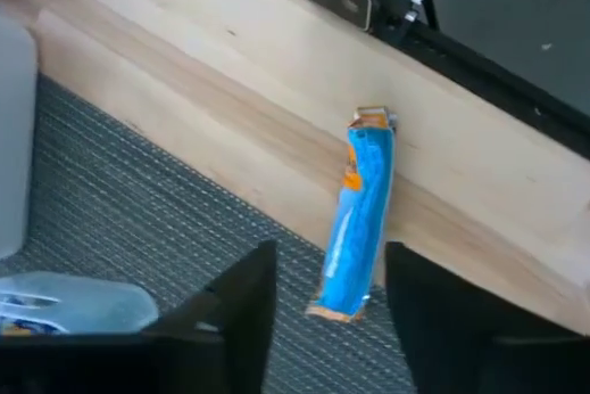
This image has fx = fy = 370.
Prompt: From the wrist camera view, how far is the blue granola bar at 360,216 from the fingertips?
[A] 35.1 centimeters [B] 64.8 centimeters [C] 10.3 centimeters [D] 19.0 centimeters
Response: [C]

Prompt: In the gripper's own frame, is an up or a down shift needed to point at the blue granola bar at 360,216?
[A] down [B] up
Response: [A]

